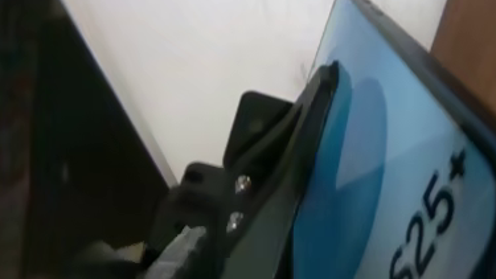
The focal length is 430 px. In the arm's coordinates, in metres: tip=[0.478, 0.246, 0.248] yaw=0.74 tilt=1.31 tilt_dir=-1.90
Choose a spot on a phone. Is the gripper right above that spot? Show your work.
Phone: pixel (430, 221)
Going straight down, the gripper lands at: (343, 239)
Gap right in the image ≈ 0.012 m
Gap up in the image ≈ 0.037 m
Image right, in the arm's axes = (cos(yaw), sin(yaw)) = (cos(0.74), sin(0.74)) = (0.738, 0.674)
Image up, in the arm's axes = (-sin(yaw), cos(yaw)) = (-0.674, 0.738)
Move = gap right × image right + gap up × image up = 0.012 × (0.738, 0.674) + 0.037 × (-0.674, 0.738) = (-0.016, 0.035) m
Target = tip + move = (0.478, 0.246) + (-0.016, 0.035) = (0.462, 0.281) m
Length of the move = √((-0.016)² + 0.035²) = 0.038 m
Lined up (within 0.02 m)? 0.038 ≥ 0.02, so no
